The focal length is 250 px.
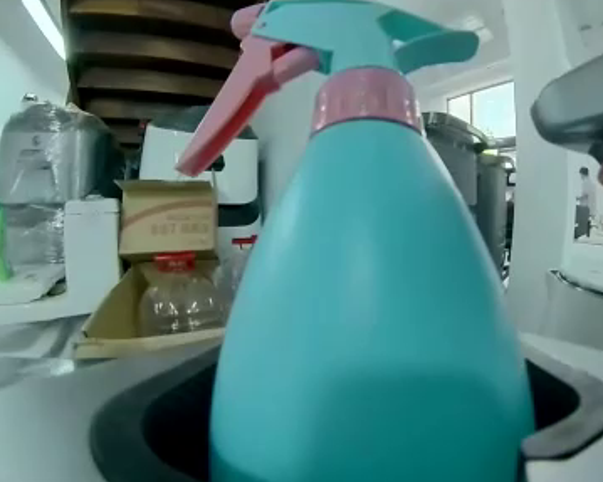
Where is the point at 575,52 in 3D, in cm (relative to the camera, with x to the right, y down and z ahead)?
(248.9, -181.3, 108.6)

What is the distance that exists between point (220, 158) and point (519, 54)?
145.1cm

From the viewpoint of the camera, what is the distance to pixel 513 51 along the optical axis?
2.348 ft

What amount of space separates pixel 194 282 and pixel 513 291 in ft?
4.21

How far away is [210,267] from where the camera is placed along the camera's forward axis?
90.9 cm

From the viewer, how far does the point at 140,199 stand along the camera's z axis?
31.33 inches

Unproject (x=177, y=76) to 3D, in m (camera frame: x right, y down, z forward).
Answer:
(-0.981, -1.163, 1.649)

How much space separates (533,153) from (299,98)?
1036 mm

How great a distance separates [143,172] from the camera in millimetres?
999

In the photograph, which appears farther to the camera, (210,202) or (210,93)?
(210,93)

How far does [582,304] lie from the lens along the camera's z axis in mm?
184

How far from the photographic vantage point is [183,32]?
138.0 cm

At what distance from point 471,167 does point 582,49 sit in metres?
2.47

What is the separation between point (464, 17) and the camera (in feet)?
9.86

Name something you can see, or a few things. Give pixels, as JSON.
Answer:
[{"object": "bottle", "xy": [375, 289]}]

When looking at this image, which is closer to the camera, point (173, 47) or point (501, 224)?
point (501, 224)

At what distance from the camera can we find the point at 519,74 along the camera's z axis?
2.354 ft

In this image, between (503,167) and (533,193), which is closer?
(533,193)
